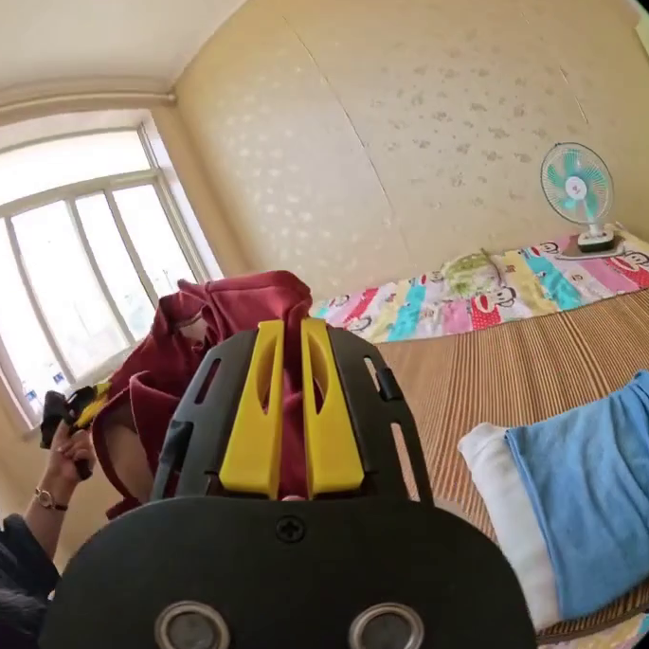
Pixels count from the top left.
- range pixel column 379, row 303 to pixel column 290, row 201 (cm): 88.9
- pixel column 485, row 246 z distance from camera (cm): 119.2
- pixel column 458, row 496 observed depth (cm): 34.4
- straight-line distance pixel column 485, row 246 to pixel column 377, row 431 (cm): 144.0
- direct distance pixel column 458, row 496–pixel column 187, row 133 (cm): 260.3
- measured depth of pixel column 187, row 133 (cm): 164.7
